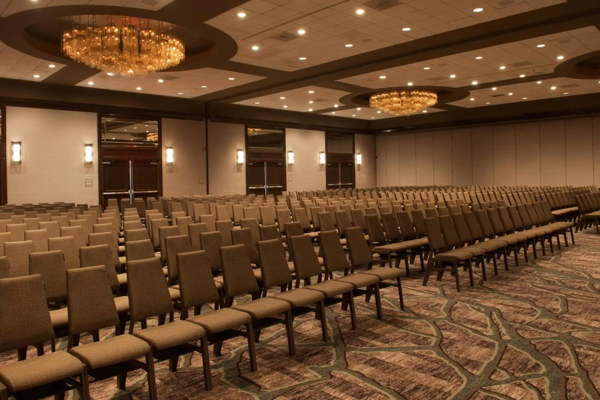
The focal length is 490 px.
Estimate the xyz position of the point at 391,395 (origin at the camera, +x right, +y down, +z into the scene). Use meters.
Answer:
(0.62, 1.32, 3.29)

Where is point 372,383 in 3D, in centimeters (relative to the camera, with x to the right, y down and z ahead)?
(52, 131, 349)

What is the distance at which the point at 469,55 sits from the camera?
11.6 meters

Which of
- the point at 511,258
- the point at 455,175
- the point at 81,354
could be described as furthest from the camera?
the point at 455,175

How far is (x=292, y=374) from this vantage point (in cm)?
367

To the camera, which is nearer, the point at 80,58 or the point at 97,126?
the point at 80,58

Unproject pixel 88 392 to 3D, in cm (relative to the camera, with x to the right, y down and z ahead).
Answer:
(-129, 118, 296)

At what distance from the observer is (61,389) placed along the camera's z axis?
2.89 metres

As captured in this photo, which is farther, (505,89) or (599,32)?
(505,89)

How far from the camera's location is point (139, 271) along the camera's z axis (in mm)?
3799

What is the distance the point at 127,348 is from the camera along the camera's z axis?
3.08 meters

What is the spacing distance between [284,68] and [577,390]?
10.9 m

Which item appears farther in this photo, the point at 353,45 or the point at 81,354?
the point at 353,45

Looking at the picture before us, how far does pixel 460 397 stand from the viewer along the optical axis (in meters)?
3.24

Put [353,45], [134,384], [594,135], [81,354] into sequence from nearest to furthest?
[81,354] → [134,384] → [353,45] → [594,135]

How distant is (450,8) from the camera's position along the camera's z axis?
8391 millimetres

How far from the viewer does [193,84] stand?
48.7ft

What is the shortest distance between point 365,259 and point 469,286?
70.5 inches

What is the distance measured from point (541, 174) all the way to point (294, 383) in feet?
66.8

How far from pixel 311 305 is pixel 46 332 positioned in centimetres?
273

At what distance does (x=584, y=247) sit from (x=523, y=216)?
1464 millimetres

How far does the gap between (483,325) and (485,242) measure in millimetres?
2958

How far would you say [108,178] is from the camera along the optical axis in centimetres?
1600
